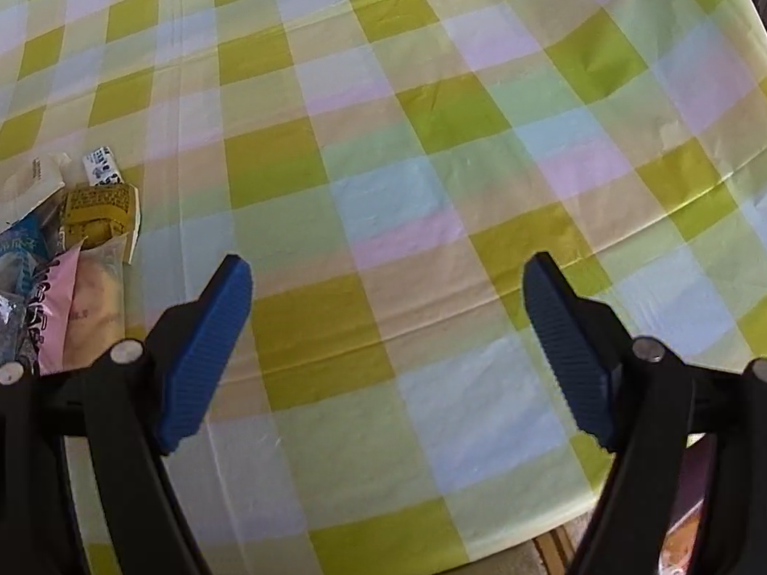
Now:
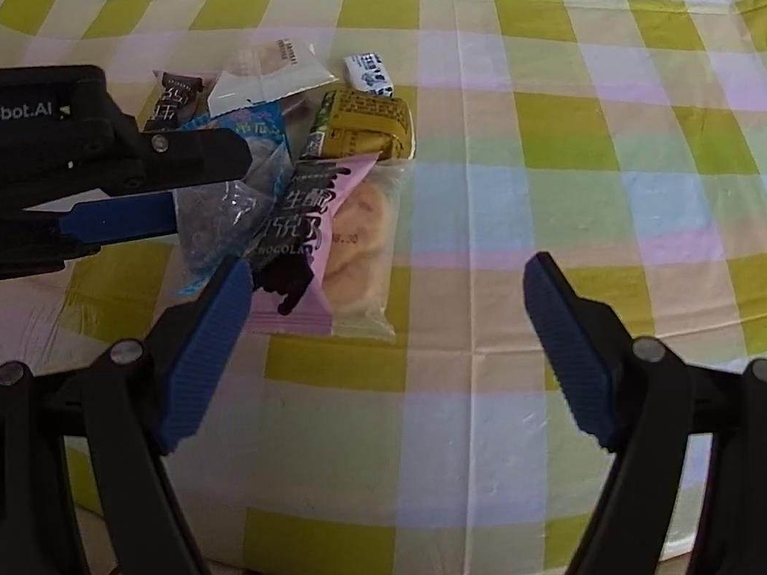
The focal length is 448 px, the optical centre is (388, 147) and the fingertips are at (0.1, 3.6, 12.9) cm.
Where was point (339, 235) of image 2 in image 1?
[77, 313]
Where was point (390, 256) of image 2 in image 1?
[121, 320]
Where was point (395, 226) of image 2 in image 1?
[122, 294]
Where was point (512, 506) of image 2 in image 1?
[272, 520]
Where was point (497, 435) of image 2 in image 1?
[239, 457]
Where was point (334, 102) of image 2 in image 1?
[67, 203]
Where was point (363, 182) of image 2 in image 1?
[81, 267]
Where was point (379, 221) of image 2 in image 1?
[103, 294]
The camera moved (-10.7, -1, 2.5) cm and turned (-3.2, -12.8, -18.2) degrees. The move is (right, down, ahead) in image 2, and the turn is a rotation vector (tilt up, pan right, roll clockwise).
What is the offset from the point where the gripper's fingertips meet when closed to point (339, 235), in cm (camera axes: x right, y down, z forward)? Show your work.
Match in image 1: (77, 313)
Lens distortion: too large to triangulate
Depth by eye ≈ 16.8 cm
Right of the camera = (x - centre x) × depth / focal length = (339 - 388) × 16.8 / 448 = -1.8 cm
Down from the camera = (y - centre y) × depth / focal length = (235 - 147) × 16.8 / 448 = 3.3 cm
From the fingertips = (right, down, depth) - fingertips = (-1.8, 3.3, 16.8) - (0.1, 3.6, 12.9) = (-1.9, -0.3, 3.9) cm
If I closed now, would that point be between the fingertips? no
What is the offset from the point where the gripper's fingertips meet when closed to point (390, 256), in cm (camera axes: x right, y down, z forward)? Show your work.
Match in image 1: (121, 320)
Lens distortion: too large to triangulate
Depth by eye ≈ 18.1 cm
Right of the camera = (x - centre x) × depth / focal length = (390 - 388) × 18.1 / 448 = 0.1 cm
Down from the camera = (y - centre y) × depth / focal length = (256 - 147) × 18.1 / 448 = 4.4 cm
From the fingertips = (right, down, depth) - fingertips = (0.1, 4.4, 18.1) - (0.1, 3.6, 12.9) = (0.0, 0.8, 5.2) cm
If I closed now, would that point be between the fingertips? no
